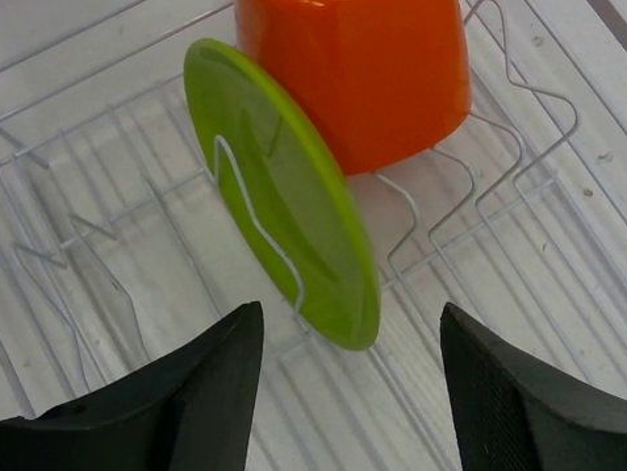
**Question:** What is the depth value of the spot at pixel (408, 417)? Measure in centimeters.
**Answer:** 28.1 cm

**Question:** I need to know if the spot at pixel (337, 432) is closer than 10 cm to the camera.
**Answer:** No

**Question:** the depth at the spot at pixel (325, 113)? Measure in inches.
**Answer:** 8.4 in

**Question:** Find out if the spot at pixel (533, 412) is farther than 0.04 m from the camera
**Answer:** Yes

